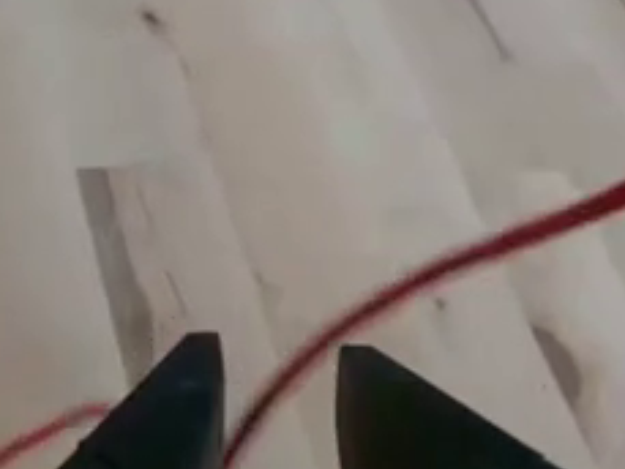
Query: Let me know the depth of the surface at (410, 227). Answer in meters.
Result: Somewhere near 0.29 m.
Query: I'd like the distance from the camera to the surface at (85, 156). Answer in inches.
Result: About 10 in from the camera.
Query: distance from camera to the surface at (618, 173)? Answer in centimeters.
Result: Looks like 34 cm.
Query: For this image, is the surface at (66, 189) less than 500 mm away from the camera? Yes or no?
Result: Yes.
